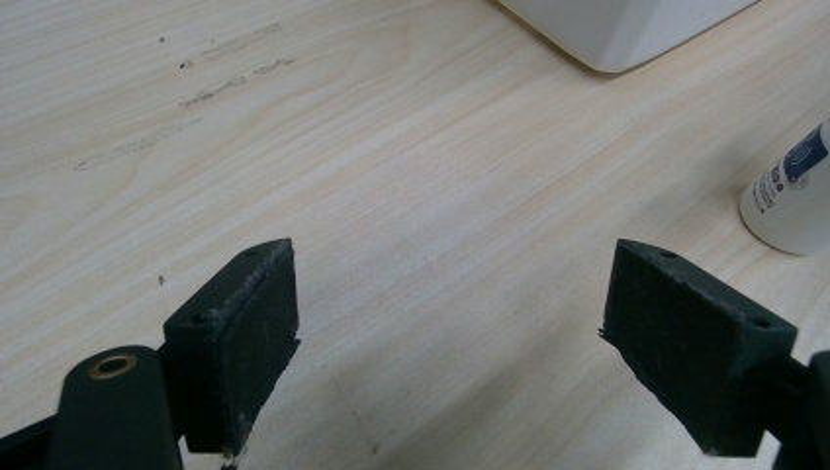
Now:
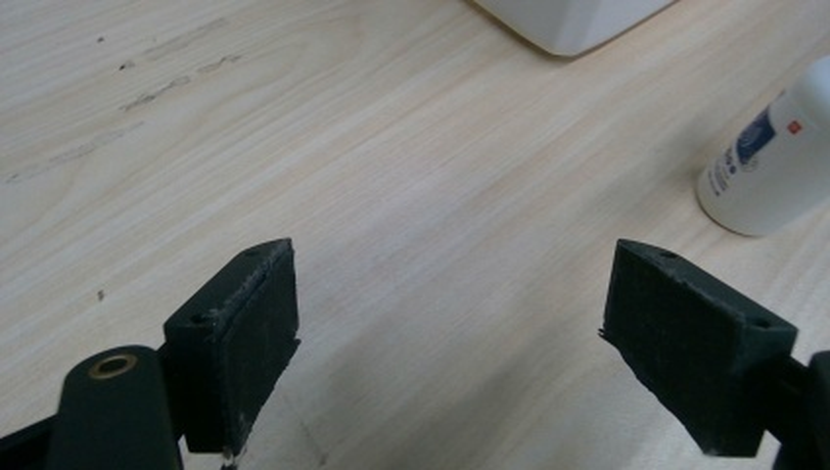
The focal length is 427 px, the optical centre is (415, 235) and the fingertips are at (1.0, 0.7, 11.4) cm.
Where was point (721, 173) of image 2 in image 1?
[767, 190]
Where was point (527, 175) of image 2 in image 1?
[572, 185]
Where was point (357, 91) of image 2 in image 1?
[406, 97]
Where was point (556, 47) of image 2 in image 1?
[601, 64]
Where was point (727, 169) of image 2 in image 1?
[773, 187]
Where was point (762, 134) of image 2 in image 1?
[813, 153]
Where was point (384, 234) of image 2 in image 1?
[434, 234]
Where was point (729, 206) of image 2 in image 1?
[773, 224]
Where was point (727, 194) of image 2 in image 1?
[772, 212]
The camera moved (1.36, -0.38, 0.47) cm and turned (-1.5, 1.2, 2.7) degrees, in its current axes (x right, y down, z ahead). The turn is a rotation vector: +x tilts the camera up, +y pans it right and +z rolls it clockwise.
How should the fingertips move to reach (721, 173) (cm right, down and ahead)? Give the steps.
Match in image 1: (767, 190)
Lens distortion: small
Without the rotation = (767, 190) rotated by (1.5, -1.2, -2.7) degrees = (751, 163)
Parallax in x = 751 - 721 = 30 px
Pixels from centre = 751 - 415 = 336 px
Depth = (focal length · move right - pixels from centre · move ahead) / parallax = (427 · 1.36 - 336 · 0.47) / 30 = (580.72 - 157.92) / 30 = 422.8 / 30 = 14.1 cm
Right of the camera = (x - centre x) · depth / focal length = (721 - 415) · 14.1 / 427 = 10.1 cm
Down from the camera = (y - centre y) · depth / focal length = (173 - 235) · 14.1 / 427 = -2.0 cm
Offset = (right, down, depth) - fingertips = (10.1, -2.0, 14.1) - (1.0, 0.7, 11.4) = (9.1, -2.7, 2.7) cm
If I closed now, would that point be between the fingertips? no
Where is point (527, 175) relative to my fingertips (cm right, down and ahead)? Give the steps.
Match in image 1: (572, 185)
Lens distortion: small
Without the rotation = (572, 185) rotated by (1.5, -1.2, -2.7) degrees = (560, 167)
Parallax in x = 560 - 527 = 33 px
Pixels from centre = 560 - 415 = 145 px
Depth = (focal length · move right - pixels from centre · move ahead) / parallax = (427 · 1.36 - 145 · 0.47) / 33 = (580.72 - 68.15) / 33 = 512.57 / 33 = 15.5 cm
Right of the camera = (x - centre x) · depth / focal length = (527 - 415) · 15.5 / 427 = 4.1 cm
Down from the camera = (y - centre y) · depth / focal length = (175 - 235) · 15.5 / 427 = -2.2 cm
Offset = (right, down, depth) - fingertips = (4.1, -2.2, 15.5) - (1.0, 0.7, 11.4) = (3.1, -2.9, 4.1) cm
If I closed now, would that point be between the fingertips? no
